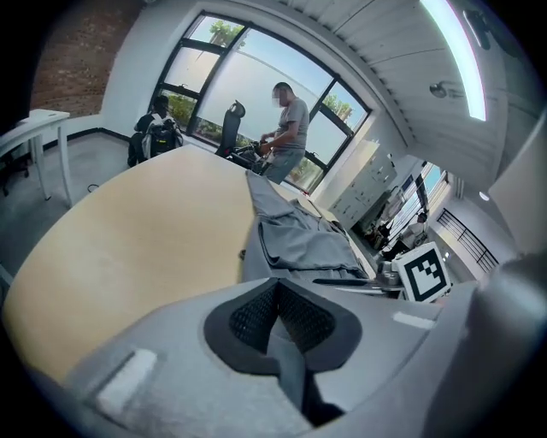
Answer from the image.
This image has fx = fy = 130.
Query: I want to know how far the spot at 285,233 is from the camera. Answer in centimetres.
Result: 34.0 cm
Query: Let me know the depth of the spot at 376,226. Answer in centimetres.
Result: 264.6 cm
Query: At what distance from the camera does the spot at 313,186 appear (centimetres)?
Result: 259.6 cm
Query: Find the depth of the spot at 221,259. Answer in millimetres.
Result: 208 mm
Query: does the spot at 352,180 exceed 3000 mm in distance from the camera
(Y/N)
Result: N
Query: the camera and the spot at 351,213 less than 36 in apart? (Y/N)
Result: N
